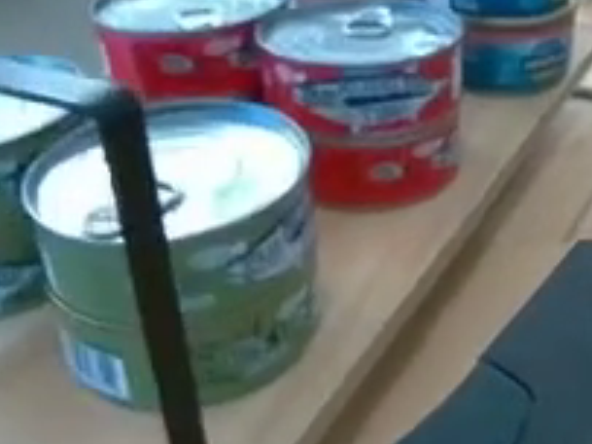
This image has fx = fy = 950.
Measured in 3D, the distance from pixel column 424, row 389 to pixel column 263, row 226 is 119 millimeters.
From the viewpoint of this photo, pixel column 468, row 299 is 415 millimeters away.
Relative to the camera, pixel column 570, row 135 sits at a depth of 527 millimeters.
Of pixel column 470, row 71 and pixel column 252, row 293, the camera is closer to pixel column 252, row 293.
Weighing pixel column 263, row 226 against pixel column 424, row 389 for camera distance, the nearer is pixel column 263, row 226.
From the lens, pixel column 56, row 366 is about 340 millimeters away.
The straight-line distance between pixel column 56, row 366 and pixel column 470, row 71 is 241 millimeters.
